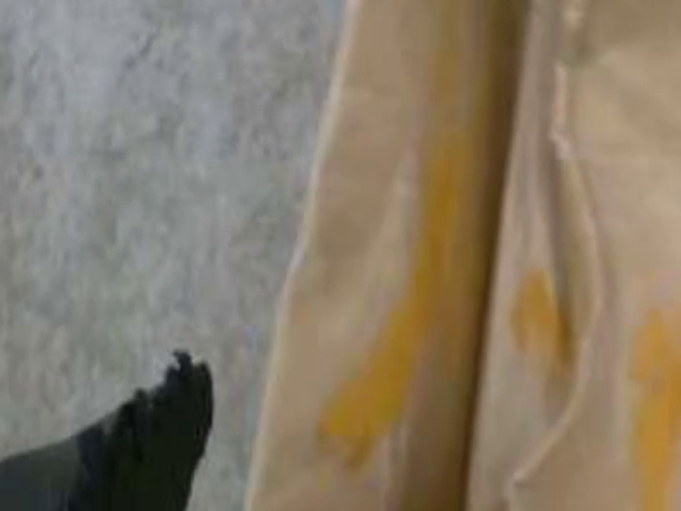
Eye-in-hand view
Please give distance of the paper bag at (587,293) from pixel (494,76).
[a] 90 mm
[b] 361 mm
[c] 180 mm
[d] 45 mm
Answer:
[d] 45 mm
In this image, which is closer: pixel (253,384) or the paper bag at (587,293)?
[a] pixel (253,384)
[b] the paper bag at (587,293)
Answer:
[b] the paper bag at (587,293)
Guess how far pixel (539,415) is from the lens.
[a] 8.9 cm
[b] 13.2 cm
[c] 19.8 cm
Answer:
[c] 19.8 cm
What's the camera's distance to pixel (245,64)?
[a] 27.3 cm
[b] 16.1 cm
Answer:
[a] 27.3 cm
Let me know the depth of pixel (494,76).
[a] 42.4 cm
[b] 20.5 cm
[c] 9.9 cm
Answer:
[b] 20.5 cm
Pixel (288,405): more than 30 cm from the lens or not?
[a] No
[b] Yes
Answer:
[a] No
